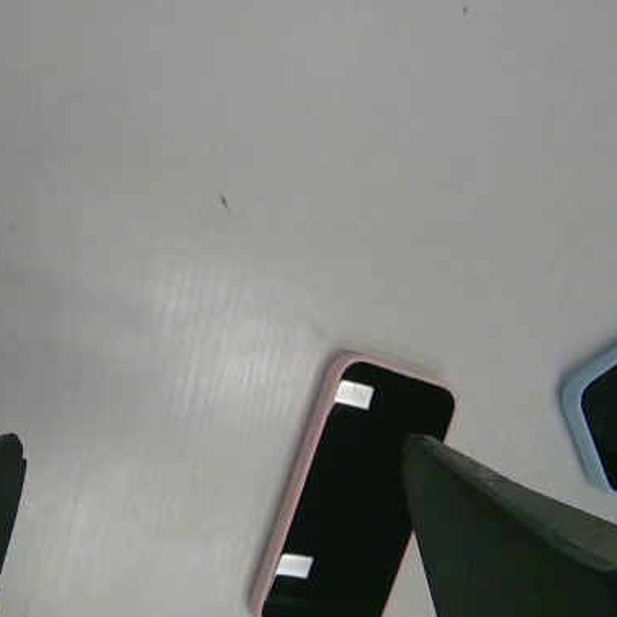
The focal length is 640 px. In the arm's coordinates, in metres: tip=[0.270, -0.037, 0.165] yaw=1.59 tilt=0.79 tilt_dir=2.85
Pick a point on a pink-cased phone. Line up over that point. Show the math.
Pink-cased phone: pixel (324, 401)
Where the gripper would land: (120, 367)
Offset right in the picture ≈ 0.098 m
Offset up in the picture ≈ -0.021 m
Picture right, in the arm's axes = (cos(yaw), sin(yaw)) = (cos(1.59), sin(1.59)) = (-0.019, 1.000)
Picture up, in the arm's axes = (-sin(yaw), cos(yaw)) = (-1.000, -0.019)
Move = offset right × picture right + offset up × picture up = 0.098 × (-0.019, 1.000) + (-0.021) × (-1.000, -0.019) = (0.019, 0.098) m
Goal = tip + move = (0.270, -0.037) + (0.019, 0.098) = (0.289, 0.061) m
Distance to move = √(0.019² + 0.098²) = 0.100 m
Lined up already (within 0.02 m)? 0.100 ≥ 0.02, so no
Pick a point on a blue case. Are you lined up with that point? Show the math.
Blue case: pixel (576, 385)
Where the gripper would land: (120, 367)
Offset right in the picture ≈ 0.253 m
Offset up in the picture ≈ -0.020 m
Picture right, in the arm's axes = (cos(yaw), sin(yaw)) = (cos(1.59), sin(1.59)) = (-0.019, 1.000)
Picture up, in the arm's axes = (-sin(yaw), cos(yaw)) = (-1.000, -0.019)
Move = offset right × picture right + offset up × picture up = 0.253 × (-0.019, 1.000) + (-0.020) × (-1.000, -0.019) = (0.015, 0.253) m
Goal = tip + move = (0.270, -0.037) + (0.015, 0.253) = (0.285, 0.216) m
Distance to move = √(0.015² + 0.253²) = 0.253 m
Lined up (within 0.02 m)? 0.253 ≥ 0.02, so no
